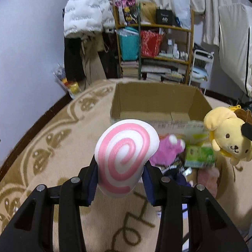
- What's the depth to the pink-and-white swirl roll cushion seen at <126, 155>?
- ~100 millimetres
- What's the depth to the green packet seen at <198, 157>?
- ~228 millimetres
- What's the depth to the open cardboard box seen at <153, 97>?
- ~341 millimetres
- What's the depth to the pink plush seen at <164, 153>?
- ~215 millimetres
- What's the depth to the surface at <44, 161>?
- ~281 millimetres
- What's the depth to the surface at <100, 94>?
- ~521 millimetres
